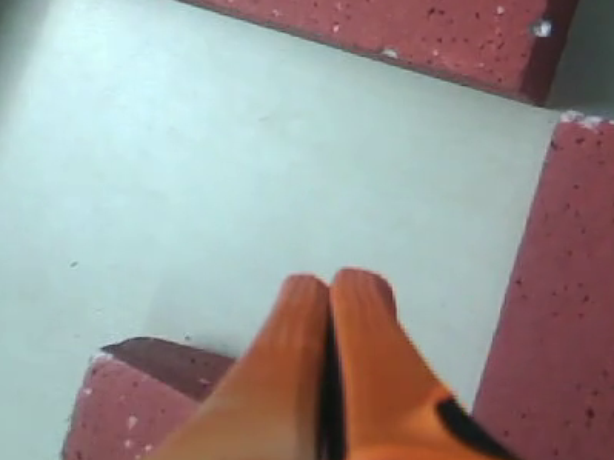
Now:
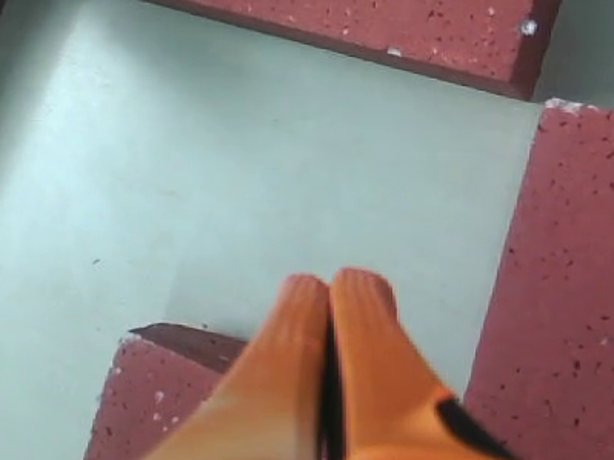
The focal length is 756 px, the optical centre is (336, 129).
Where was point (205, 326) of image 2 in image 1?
[188, 340]
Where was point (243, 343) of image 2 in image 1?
[229, 360]
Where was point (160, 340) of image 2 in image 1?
[134, 360]
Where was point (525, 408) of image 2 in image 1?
[531, 459]
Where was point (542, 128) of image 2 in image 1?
[556, 145]
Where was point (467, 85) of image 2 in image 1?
[473, 86]
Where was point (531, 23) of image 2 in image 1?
[545, 25]
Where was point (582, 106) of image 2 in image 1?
[602, 122]
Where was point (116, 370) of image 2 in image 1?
[86, 390]
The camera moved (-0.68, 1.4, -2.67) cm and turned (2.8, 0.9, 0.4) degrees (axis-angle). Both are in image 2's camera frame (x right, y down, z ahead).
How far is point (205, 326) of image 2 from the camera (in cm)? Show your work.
Same point in image 1: (188, 340)
Lens distortion: small
Corrected for the turn = (188, 340) rotated by (-2.8, -0.9, -0.4) degrees = (175, 382)
Disparity in y = 382 - 326 = 56 px
Pixels from centre = 382 - 129 = 253 px
Depth = (focal length · move down - pixels from centre · move ahead) / disparity = (756 · 1.4 - 253 · (-2.67)) / 56 = (1058.4 - (-675.51)) / 56 = 1733.91 / 56 = 31.0 cm
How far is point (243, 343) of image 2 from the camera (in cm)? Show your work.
Same point in image 1: (229, 360)
Lens distortion: small
Corrected for the turn = (229, 360) rotated by (-2.8, -0.9, -0.4) degrees = (217, 402)
Disparity in y = 402 - 343 = 59 px
Pixels from centre = 402 - 129 = 273 px
Depth = (focal length · move down - pixels from centre · move ahead) / disparity = (756 · 1.4 - 273 · (-2.67)) / 59 = (1058.4 - (-728.91)) / 59 = 1787.31 / 59 = 30.3 cm
